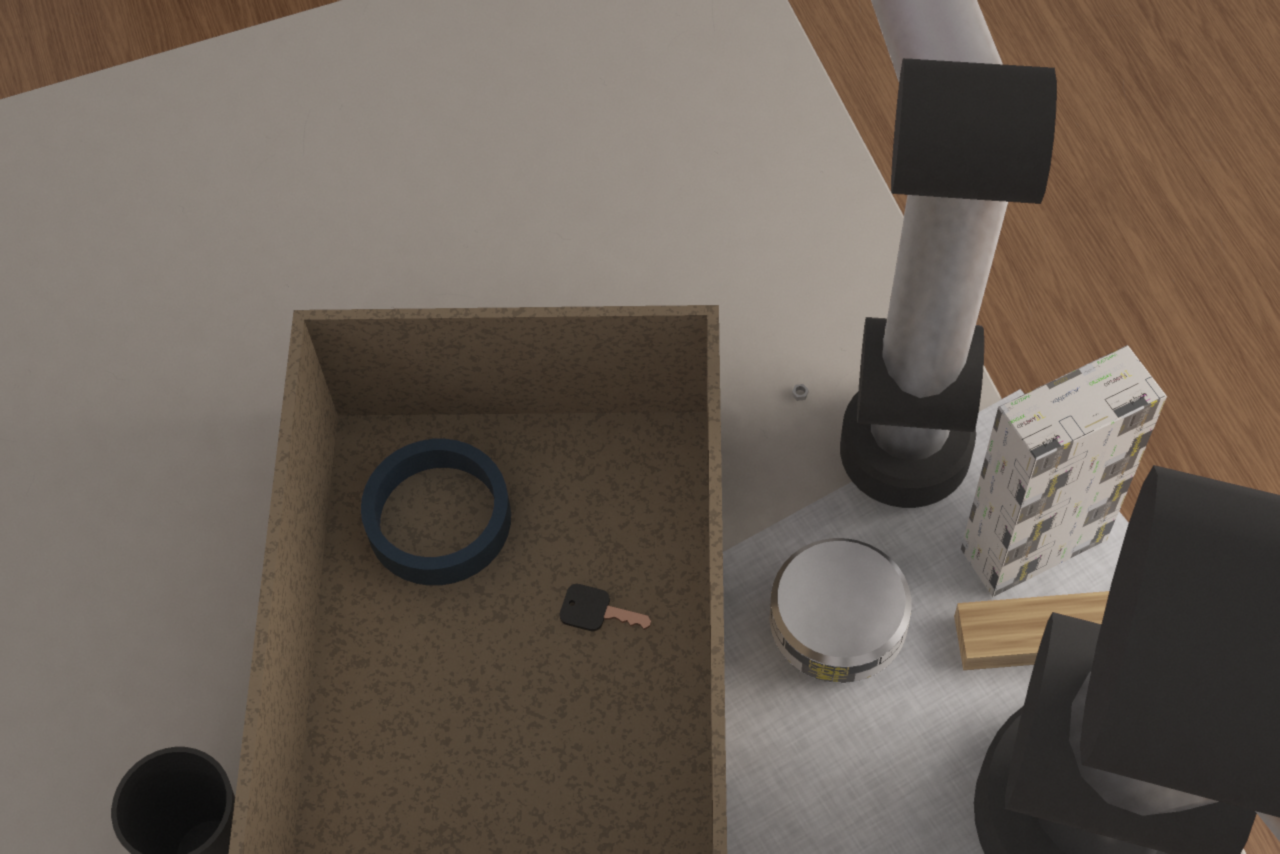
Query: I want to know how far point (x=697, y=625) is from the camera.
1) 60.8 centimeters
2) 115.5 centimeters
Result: 2) 115.5 centimeters
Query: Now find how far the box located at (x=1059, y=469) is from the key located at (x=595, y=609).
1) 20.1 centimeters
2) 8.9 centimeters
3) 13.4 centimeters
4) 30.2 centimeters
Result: 4) 30.2 centimeters
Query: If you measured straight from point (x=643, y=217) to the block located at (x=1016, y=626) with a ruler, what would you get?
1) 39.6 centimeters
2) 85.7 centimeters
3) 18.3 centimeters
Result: 1) 39.6 centimeters
